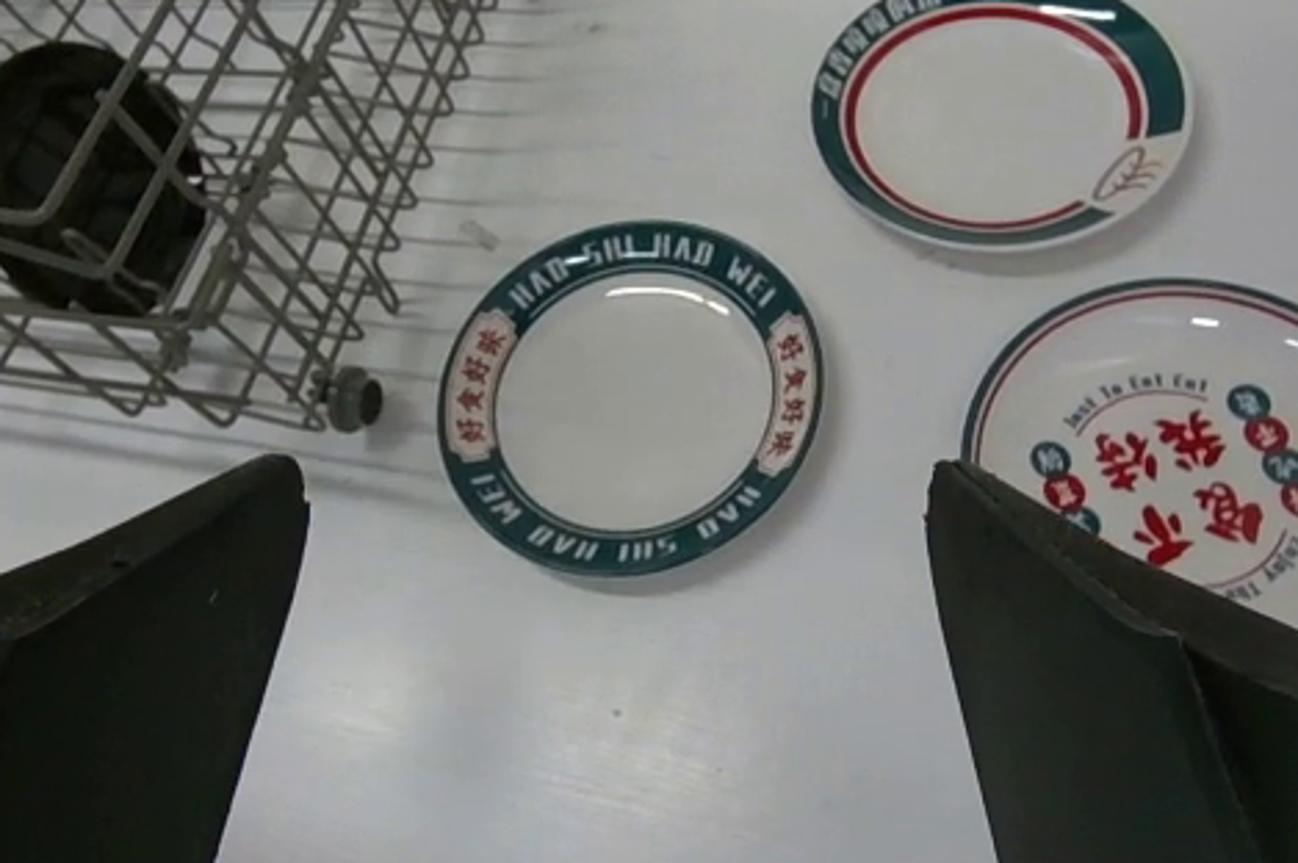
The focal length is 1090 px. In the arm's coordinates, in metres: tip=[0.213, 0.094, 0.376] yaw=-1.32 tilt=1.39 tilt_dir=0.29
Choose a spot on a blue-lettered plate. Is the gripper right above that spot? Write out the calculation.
Blue-lettered plate: at (632, 394)
Going straight down, the gripper lands at: (831, 803)
Gap right in the picture ≈ -0.086 m
Gap up in the picture ≈ 0.199 m
Picture right, in the arm's axes = (cos(yaw), sin(yaw)) = (cos(-1.32), sin(-1.32)) = (0.248, -0.969)
Picture up, in the arm's axes = (-sin(yaw), cos(yaw)) = (0.969, 0.248)
Move = gap right × picture right + gap up × picture up = -0.086 × (0.248, -0.969) + 0.199 × (0.969, 0.248) = (0.172, 0.133) m
Goal = tip + move = (0.213, 0.094) + (0.172, 0.133) = (0.385, 0.227) m
Length of the move = √(0.172² + 0.133²) = 0.217 m
Lined up (within 0.02 m)? 0.217 ≥ 0.02, so no
